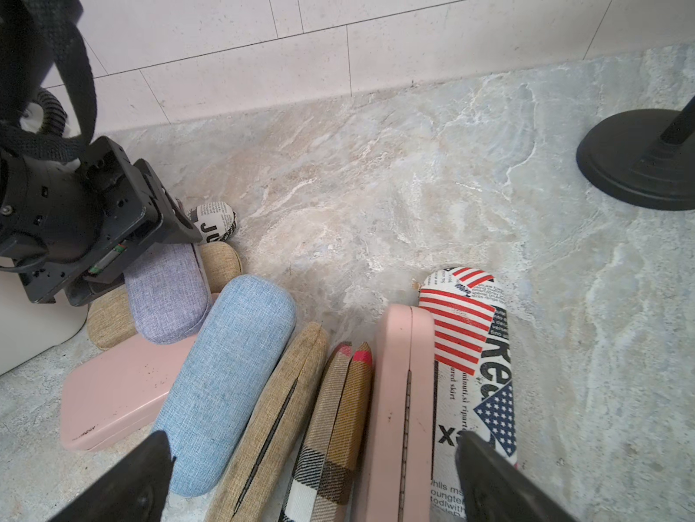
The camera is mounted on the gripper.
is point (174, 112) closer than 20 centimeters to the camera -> No.
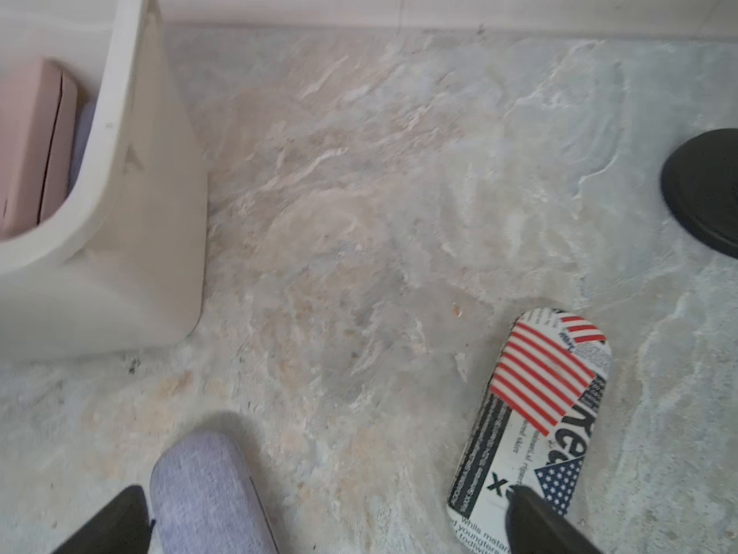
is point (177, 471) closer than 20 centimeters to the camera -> No.
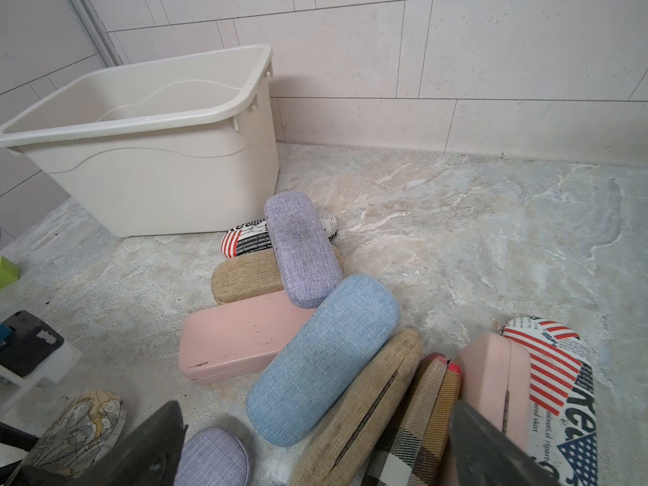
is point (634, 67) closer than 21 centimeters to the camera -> No.
